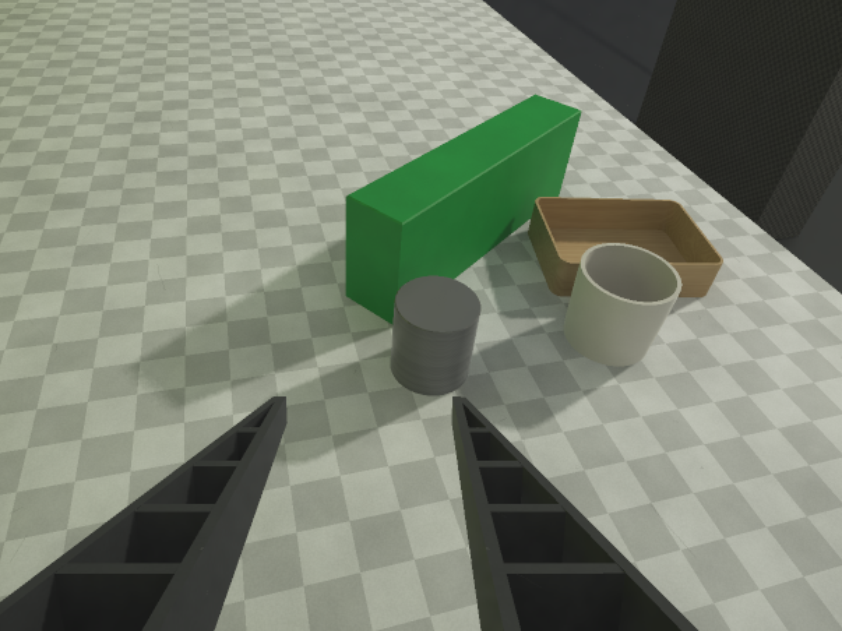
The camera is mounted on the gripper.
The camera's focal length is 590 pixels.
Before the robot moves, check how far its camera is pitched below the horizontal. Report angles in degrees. 42 deg
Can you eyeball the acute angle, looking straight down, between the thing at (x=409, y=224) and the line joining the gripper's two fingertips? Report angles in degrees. 51 deg
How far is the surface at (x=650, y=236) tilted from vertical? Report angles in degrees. 89 deg
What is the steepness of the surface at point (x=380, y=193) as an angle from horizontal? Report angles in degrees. 0 deg
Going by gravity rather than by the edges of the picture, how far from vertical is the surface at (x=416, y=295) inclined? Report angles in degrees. 90 deg
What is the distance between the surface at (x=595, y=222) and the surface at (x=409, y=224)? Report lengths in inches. 7 in
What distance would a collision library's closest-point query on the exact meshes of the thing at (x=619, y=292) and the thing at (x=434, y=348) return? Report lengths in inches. 2 in
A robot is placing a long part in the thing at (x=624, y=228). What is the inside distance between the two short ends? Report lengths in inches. 4 in
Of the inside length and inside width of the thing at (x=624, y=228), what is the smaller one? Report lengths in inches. 3 in
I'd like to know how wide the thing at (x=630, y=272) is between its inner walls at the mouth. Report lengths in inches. 2 in
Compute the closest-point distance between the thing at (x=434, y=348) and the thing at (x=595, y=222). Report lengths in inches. 3 in
